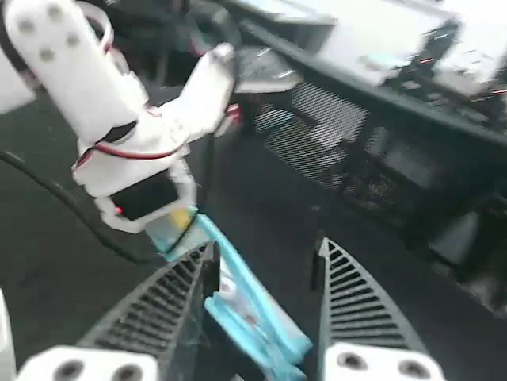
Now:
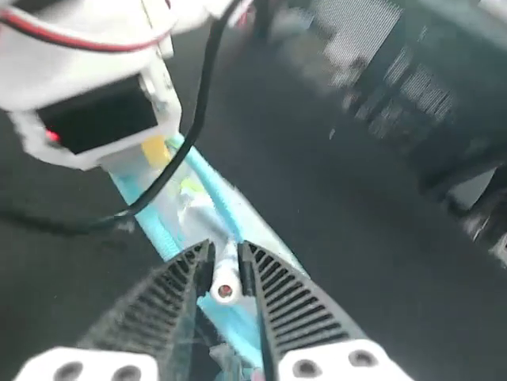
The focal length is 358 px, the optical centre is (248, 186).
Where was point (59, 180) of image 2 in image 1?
[94, 264]
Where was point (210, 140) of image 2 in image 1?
[214, 219]
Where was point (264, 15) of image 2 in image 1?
[249, 116]
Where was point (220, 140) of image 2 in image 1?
[223, 218]
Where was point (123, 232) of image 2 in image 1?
hidden
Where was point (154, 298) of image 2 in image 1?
on the gripper
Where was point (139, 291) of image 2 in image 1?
on the gripper
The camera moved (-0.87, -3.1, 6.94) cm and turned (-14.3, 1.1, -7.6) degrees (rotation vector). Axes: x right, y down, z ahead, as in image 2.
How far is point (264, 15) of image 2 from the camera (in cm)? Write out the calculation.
In image 1: (249, 116)
Lens distortion: small
With the camera's turn undone = (249, 116) rotated by (14.3, -1.1, 7.6) degrees = (258, 17)
Disparity in x = 258 - 264 = -6 px, too small to triangulate
Estimated depth: about 55.8 cm
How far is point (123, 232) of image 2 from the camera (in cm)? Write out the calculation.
In image 1: hidden, so can't triangulate
Estimated depth: about 30.5 cm
